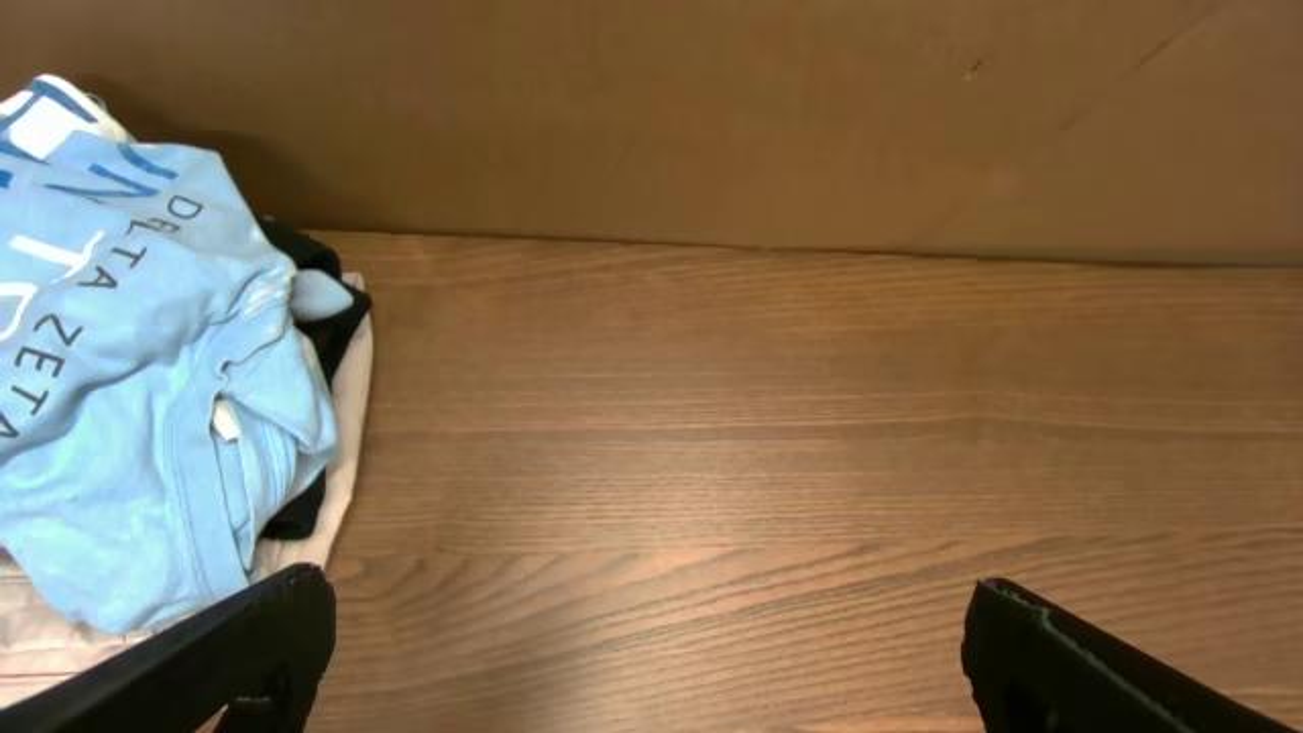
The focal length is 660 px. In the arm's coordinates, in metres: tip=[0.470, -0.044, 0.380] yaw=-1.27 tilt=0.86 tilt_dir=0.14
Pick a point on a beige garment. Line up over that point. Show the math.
Beige garment: at (51, 648)
Spot straight below the gripper: (544, 628)
Error right in the picture ≈ -0.246 m
Error up in the picture ≈ -0.013 m
Picture right, in the arm's axes = (cos(yaw), sin(yaw)) = (cos(-1.27), sin(-1.27)) = (0.296, -0.955)
Picture up, in the arm's axes = (-sin(yaw), cos(yaw)) = (0.955, 0.296)
Move = error right × picture right + error up × picture up = -0.246 × (0.296, -0.955) + (-0.013) × (0.955, 0.296) = (-0.085, 0.231) m
Goal = tip + move = (0.470, -0.044) + (-0.085, 0.231) = (0.385, 0.187) m
Length of the move = √((-0.085)² + 0.231²) = 0.246 m
Lined up before moving (within 0.02 m)? 0.246 ≥ 0.02, so no
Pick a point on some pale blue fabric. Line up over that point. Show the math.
Pale blue fabric: at (147, 282)
Spot straight below the gripper: (544, 628)
Error right in the picture ≈ -0.191 m
Error up in the picture ≈ 0.138 m
Picture right, in the arm's axes = (cos(yaw), sin(yaw)) = (cos(-1.27), sin(-1.27)) = (0.296, -0.955)
Picture up, in the arm's axes = (-sin(yaw), cos(yaw)) = (0.955, 0.296)
Move = error right × picture right + error up × picture up = -0.191 × (0.296, -0.955) + 0.138 × (0.955, 0.296) = (0.075, 0.223) m
Goal = tip + move = (0.470, -0.044) + (0.075, 0.223) = (0.545, 0.179) m
Length of the move = √(0.075² + 0.223²) = 0.235 m
Lined up before moving (within 0.02 m)? 0.235 ≥ 0.02, so no
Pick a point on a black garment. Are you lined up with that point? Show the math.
Black garment: at (292, 516)
Spot straight below the gripper: (544, 628)
Error right in the picture ≈ -0.143 m
Error up in the picture ≈ 0.054 m
Picture right, in the arm's axes = (cos(yaw), sin(yaw)) = (cos(-1.27), sin(-1.27)) = (0.296, -0.955)
Picture up, in the arm's axes = (-sin(yaw), cos(yaw)) = (0.955, 0.296)
Move = error right × picture right + error up × picture up = -0.143 × (0.296, -0.955) + 0.054 × (0.955, 0.296) = (0.009, 0.153) m
Goal = tip + move = (0.470, -0.044) + (0.009, 0.153) = (0.479, 0.109) m
Length of the move = √(0.009² + 0.153²) = 0.153 m
Lined up (within 0.02 m)? 0.153 ≥ 0.02, so no
